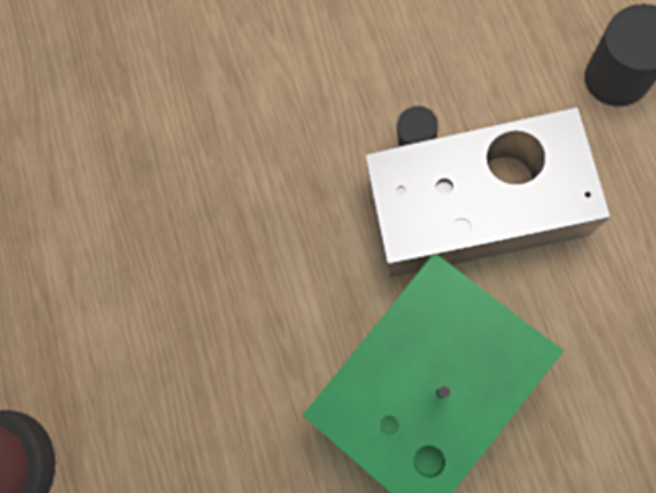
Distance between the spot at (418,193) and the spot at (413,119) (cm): 7 centimetres
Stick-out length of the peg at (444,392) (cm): 4 centimetres
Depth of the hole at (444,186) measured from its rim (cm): 1 centimetre
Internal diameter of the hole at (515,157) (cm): 4 centimetres
